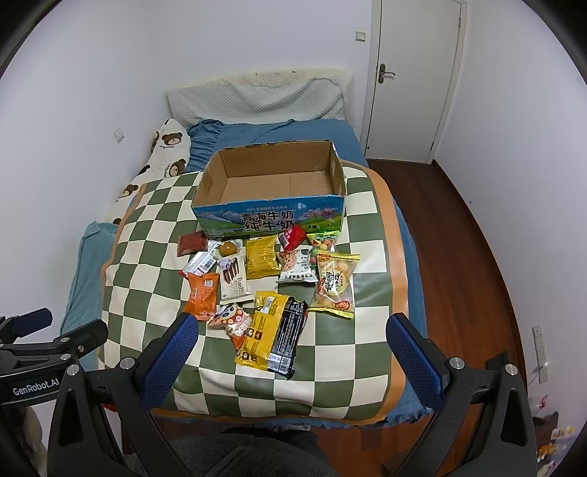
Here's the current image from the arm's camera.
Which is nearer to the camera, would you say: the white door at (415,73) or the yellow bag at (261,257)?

the yellow bag

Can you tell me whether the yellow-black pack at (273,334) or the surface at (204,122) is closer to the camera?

the yellow-black pack at (273,334)

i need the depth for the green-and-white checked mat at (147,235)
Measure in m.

about 0.489 m

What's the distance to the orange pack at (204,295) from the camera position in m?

about 0.375 m

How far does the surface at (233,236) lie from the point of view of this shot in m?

about 0.447 m

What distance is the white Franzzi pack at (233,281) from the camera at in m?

about 0.386 m

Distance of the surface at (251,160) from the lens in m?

about 0.533 m

